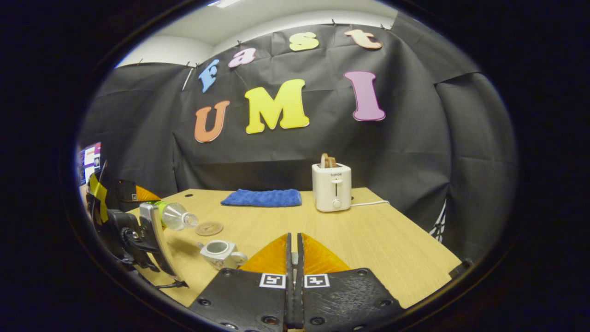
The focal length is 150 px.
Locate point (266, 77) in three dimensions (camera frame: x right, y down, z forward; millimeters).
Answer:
(-181, -635, 714)

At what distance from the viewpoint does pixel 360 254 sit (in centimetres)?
23.7

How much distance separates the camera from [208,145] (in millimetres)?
834

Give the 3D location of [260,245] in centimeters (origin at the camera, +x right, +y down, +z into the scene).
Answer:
(-8.8, 20.8, 30.4)

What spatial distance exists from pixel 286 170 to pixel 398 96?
726 mm

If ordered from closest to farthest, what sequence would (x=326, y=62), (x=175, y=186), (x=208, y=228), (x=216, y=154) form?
(x=208, y=228) → (x=326, y=62) → (x=216, y=154) → (x=175, y=186)

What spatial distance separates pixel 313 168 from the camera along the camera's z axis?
1.877ft

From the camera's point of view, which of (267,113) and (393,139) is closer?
(393,139)

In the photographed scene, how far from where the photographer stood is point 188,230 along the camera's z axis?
0.330 metres

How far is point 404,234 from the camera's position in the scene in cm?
26.3

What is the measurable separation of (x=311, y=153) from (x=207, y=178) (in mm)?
703

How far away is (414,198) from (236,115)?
1.126 meters

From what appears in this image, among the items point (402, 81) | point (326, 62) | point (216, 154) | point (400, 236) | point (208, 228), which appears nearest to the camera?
point (400, 236)

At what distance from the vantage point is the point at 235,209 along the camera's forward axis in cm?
54.0

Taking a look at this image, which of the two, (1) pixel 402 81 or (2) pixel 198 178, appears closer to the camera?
(1) pixel 402 81

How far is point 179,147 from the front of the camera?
0.883 m

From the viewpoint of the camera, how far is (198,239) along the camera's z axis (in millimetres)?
296

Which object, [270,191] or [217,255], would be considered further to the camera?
[270,191]

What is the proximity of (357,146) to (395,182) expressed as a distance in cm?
27.9

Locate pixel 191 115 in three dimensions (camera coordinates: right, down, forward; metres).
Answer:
(-0.842, -0.494, 0.876)

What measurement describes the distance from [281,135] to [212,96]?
2.284ft

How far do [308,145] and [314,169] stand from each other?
209 millimetres

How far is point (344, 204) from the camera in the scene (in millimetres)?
470
